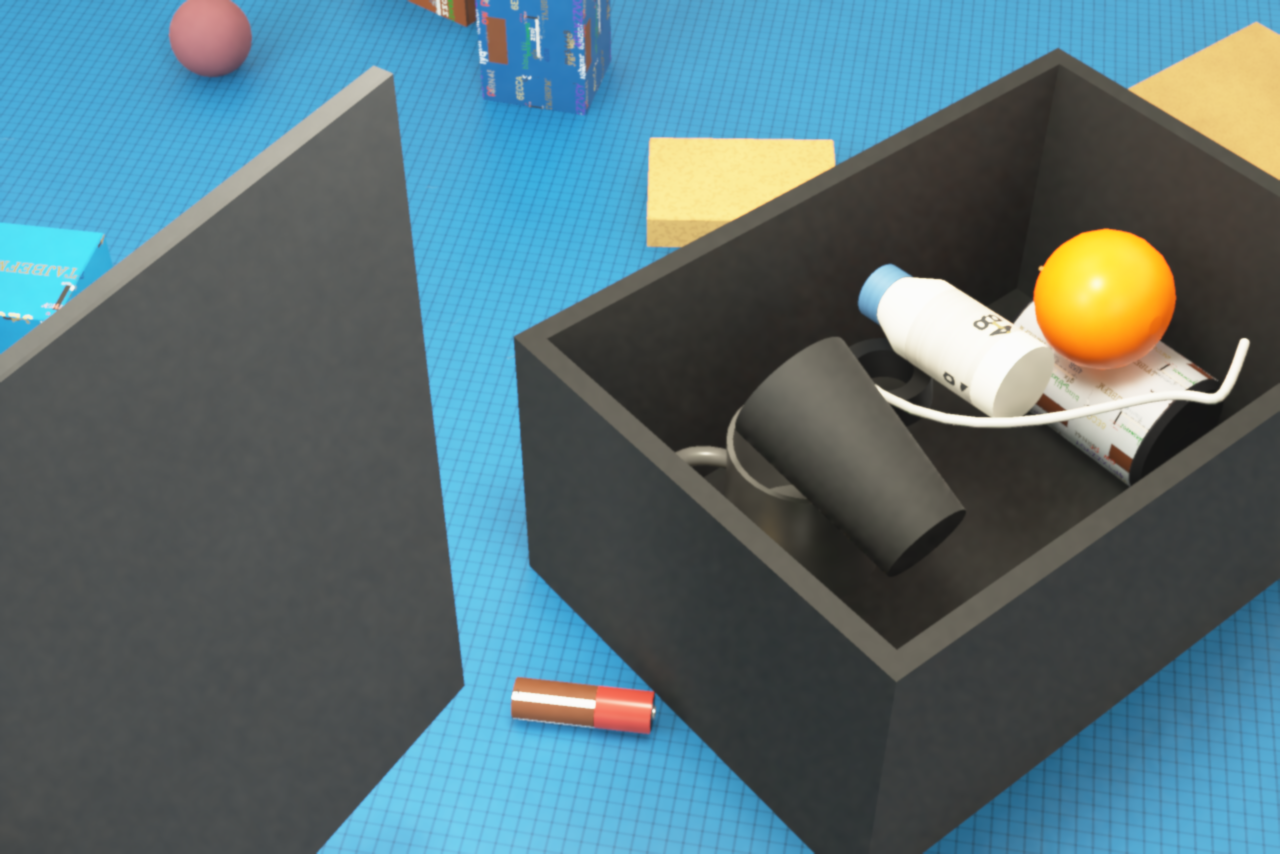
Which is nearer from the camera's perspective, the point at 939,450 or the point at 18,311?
the point at 18,311

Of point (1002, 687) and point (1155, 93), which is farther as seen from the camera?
point (1155, 93)

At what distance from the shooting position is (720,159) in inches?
47.92

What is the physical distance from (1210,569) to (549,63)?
22.96 inches

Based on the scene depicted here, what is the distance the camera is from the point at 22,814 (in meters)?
0.575

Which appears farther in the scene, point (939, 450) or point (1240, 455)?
point (939, 450)

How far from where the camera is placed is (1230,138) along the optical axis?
1.226 meters

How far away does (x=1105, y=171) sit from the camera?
1.050m

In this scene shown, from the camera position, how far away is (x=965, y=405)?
108.8 centimetres

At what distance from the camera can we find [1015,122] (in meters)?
1.046

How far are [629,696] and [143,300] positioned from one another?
0.451 meters

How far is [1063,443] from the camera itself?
3.499ft

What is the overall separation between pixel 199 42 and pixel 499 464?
0.426 m

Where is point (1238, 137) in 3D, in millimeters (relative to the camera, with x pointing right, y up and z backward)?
(394, 191, -1227)

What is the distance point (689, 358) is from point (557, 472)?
103 millimetres

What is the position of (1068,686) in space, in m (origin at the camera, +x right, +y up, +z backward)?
(0.203, -0.123, -0.881)

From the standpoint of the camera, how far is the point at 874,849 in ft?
2.750
